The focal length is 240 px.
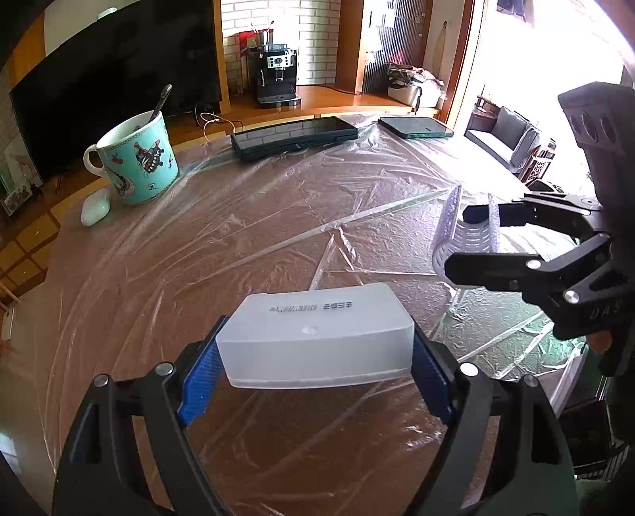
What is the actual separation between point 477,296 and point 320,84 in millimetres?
1781

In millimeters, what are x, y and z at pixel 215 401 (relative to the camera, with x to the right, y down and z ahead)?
(-56, 80, 112)

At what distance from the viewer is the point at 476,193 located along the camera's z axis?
0.801 ft

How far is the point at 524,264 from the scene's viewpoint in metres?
0.077

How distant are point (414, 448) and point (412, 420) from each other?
0.018 m

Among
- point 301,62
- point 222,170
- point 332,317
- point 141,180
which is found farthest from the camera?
point 301,62

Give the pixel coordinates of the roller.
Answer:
[468,234]

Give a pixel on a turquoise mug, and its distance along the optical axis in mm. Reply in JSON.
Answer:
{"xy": [137, 158], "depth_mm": 172}

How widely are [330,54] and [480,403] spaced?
1883 millimetres

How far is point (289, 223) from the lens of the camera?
195 millimetres

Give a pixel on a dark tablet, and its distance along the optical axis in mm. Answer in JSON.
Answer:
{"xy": [293, 136], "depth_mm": 260}

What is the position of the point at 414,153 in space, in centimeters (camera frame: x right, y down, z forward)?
(13.2, -14.0, 28.4)

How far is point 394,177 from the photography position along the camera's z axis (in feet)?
0.801

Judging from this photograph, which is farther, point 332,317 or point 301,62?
point 301,62

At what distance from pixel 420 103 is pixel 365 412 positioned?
166.9cm

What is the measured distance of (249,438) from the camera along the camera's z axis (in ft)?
0.335

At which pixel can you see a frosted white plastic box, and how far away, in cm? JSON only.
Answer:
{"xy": [318, 341], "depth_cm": 8.3}

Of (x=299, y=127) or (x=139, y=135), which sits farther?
(x=299, y=127)

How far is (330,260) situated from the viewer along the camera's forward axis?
17.5 centimetres

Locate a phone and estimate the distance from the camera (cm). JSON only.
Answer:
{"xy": [414, 127], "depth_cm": 32.8}

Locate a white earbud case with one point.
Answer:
(94, 206)

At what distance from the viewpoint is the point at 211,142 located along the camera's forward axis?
0.921 feet

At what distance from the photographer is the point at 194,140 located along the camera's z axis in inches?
35.98
